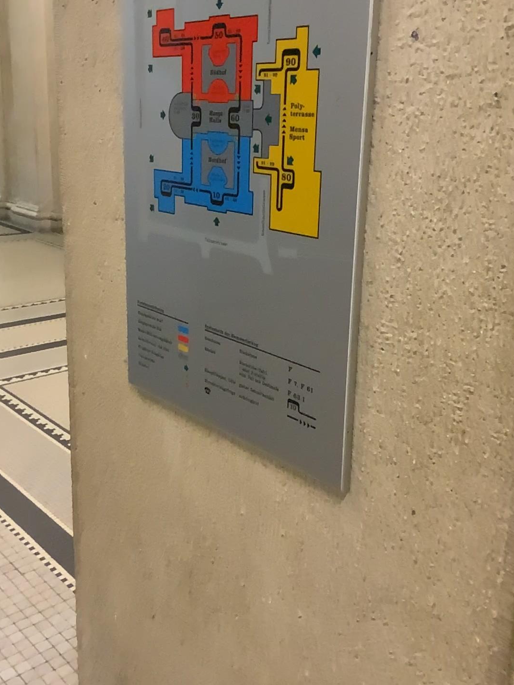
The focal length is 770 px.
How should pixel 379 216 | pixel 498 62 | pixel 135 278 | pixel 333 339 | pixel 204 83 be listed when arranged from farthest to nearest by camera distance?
1. pixel 135 278
2. pixel 204 83
3. pixel 333 339
4. pixel 379 216
5. pixel 498 62

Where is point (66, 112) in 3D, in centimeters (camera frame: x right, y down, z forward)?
(-29, -35, 115)

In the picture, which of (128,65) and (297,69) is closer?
(297,69)

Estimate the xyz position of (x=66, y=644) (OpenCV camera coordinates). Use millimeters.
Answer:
(-559, 887, 2306)

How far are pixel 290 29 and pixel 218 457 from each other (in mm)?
541

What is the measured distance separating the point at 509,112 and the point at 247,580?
2.22 ft

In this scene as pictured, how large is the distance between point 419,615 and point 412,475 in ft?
0.49

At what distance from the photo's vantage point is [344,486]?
0.85 metres

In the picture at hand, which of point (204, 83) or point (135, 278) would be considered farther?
point (135, 278)

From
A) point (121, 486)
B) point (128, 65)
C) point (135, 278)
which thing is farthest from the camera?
point (121, 486)

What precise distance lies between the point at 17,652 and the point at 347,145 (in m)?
2.04

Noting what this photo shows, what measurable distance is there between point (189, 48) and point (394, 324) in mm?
415

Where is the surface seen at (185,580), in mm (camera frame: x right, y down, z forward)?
(-104, 345, 1139)

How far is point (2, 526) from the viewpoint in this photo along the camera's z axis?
115 inches

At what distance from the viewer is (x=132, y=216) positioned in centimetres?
105

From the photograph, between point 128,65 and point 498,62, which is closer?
point 498,62

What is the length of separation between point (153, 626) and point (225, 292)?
615 mm

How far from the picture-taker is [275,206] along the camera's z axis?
0.83 meters

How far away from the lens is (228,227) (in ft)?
2.94

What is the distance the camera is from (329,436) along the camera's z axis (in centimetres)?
84

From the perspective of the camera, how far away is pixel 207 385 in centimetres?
99

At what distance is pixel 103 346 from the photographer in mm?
1201

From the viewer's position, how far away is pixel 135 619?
1.28 metres
